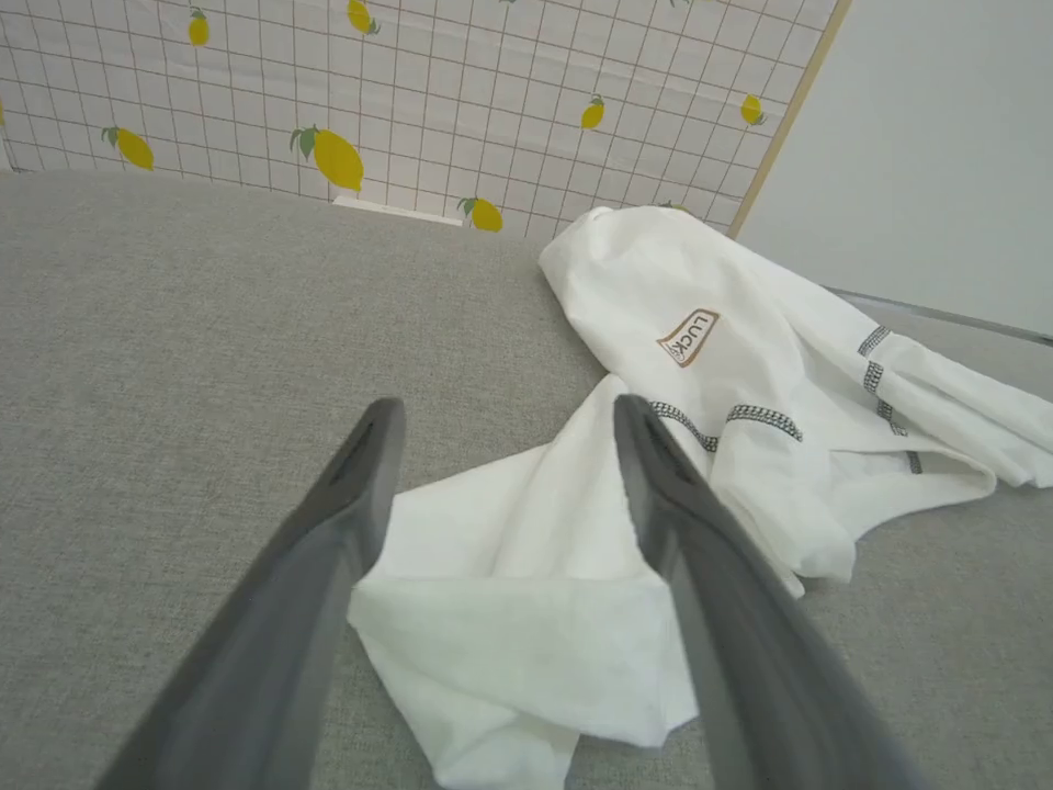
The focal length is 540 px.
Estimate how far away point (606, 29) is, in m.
0.74
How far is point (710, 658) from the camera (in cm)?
6.3
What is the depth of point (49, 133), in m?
0.85
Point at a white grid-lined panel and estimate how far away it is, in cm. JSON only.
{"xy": [403, 88], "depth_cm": 79.7}
